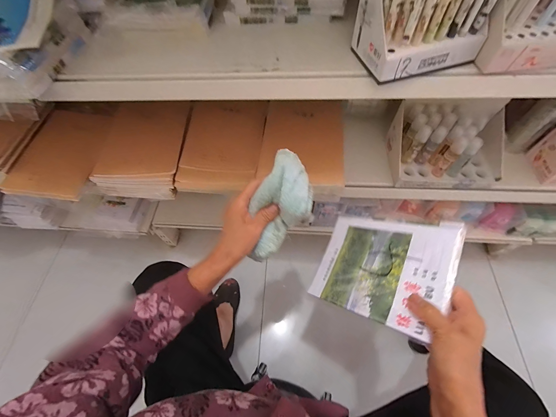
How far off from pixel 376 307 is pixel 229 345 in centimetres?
54.9

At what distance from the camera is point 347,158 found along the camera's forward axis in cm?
73.5

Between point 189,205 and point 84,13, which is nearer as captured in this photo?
point 84,13

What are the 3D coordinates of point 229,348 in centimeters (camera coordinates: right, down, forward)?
(-14.0, 40.8, 74.5)

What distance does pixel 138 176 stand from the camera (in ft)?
1.88

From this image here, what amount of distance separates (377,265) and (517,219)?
0.62 meters

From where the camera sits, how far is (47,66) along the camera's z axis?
386 millimetres

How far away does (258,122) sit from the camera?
674 millimetres

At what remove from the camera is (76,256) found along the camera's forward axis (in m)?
0.98

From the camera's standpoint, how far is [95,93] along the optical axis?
1.386 ft

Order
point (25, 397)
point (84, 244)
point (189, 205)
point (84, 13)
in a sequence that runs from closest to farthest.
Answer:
point (25, 397), point (84, 13), point (189, 205), point (84, 244)

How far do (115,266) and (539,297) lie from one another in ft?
5.17

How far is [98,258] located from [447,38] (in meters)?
1.23

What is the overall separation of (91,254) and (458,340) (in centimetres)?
117.5

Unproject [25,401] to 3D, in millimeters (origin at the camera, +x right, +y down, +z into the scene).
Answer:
(-232, 177, 235)

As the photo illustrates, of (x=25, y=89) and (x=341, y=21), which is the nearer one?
(x=25, y=89)

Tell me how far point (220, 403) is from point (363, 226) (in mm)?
315

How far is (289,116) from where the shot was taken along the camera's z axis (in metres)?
0.64

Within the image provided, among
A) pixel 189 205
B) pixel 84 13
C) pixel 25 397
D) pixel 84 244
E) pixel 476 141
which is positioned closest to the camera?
pixel 25 397

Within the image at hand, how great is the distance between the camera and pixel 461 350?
0.27 metres

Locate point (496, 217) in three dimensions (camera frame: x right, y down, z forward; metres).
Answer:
(0.622, 0.026, 0.732)

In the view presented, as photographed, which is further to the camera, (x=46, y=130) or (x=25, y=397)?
(x=46, y=130)

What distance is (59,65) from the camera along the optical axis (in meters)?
0.41
